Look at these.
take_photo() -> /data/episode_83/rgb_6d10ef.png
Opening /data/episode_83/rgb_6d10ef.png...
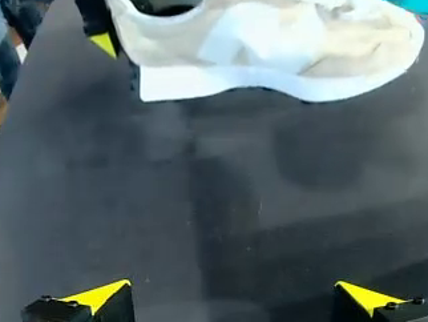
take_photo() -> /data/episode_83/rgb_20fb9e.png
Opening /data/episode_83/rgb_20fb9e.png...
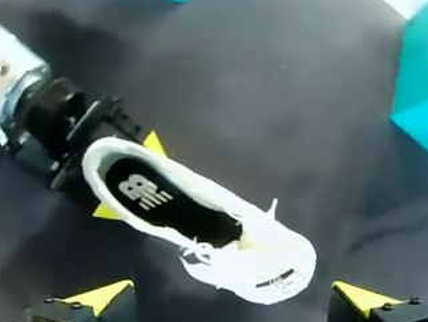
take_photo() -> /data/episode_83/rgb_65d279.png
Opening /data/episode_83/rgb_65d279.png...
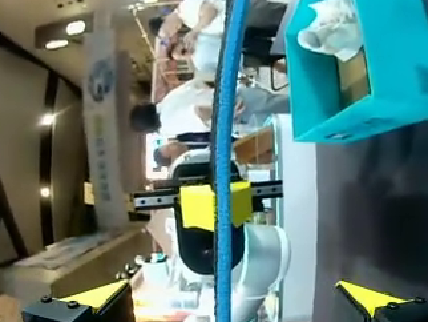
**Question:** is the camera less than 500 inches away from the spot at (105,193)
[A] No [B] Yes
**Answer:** [B]

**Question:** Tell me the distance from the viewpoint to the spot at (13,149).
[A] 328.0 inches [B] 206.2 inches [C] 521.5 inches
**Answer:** [B]

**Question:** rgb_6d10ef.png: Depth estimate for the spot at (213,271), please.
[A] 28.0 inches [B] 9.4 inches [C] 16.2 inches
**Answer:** [B]

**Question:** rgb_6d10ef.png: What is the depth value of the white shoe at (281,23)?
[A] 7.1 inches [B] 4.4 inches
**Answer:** [A]

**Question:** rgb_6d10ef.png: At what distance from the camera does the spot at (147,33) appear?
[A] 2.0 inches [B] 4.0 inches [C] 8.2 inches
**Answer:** [C]

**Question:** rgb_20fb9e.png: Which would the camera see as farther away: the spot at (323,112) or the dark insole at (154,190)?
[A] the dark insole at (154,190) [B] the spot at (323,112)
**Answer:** [B]

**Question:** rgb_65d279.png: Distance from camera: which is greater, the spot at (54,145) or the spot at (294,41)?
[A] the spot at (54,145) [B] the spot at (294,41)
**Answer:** [A]

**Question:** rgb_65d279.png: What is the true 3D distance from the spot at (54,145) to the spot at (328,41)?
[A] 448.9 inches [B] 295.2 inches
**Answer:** [B]

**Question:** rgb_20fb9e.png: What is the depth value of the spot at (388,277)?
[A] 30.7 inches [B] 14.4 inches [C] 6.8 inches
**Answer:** [B]

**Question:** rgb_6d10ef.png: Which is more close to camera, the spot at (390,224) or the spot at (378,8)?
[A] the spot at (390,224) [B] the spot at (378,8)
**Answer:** [B]

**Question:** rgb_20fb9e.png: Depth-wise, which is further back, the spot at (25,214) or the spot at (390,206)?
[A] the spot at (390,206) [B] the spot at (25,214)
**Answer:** [A]

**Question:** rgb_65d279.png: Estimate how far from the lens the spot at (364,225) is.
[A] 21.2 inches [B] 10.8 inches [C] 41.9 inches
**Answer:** [A]

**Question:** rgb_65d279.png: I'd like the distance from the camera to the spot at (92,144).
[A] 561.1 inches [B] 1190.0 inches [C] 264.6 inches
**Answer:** [C]

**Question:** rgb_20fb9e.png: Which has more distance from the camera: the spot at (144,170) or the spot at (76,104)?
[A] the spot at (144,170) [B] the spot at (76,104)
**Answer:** [A]

